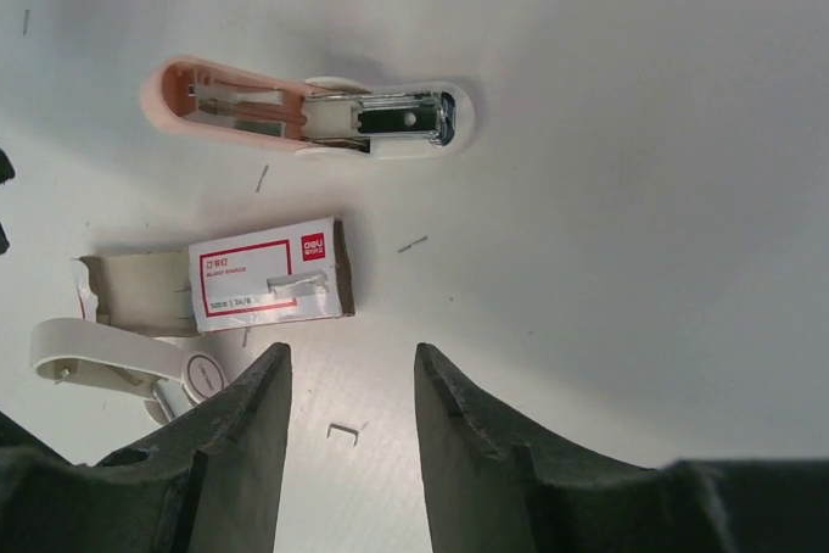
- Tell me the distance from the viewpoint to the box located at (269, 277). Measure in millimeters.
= 207
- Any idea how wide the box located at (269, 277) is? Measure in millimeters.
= 36
